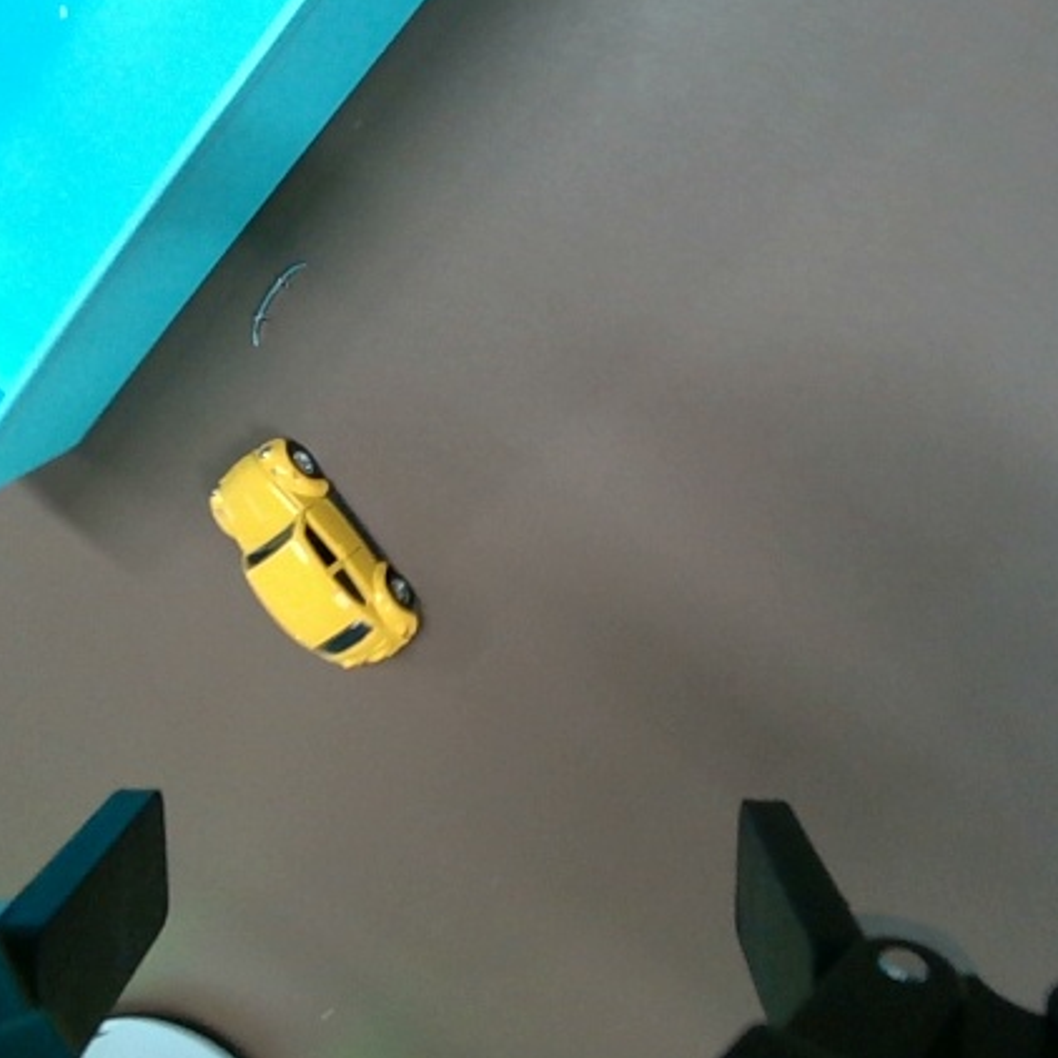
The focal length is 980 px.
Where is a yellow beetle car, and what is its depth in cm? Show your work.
Location: (312, 557)
Edges: (237, 462), (384, 659)
Size in the image = sqrt((384 - 237)^2 + (659 - 462)^2) = 246 px
Physical size ≈ 10.4 cm
Depth = focal length * physical size / size in the image = 980 * 10.4 / 246 = 41.4 cm
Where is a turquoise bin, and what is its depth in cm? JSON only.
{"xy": [184, 249], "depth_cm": 35.6}
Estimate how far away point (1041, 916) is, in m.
0.404
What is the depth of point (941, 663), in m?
0.382
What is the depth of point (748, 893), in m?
0.144
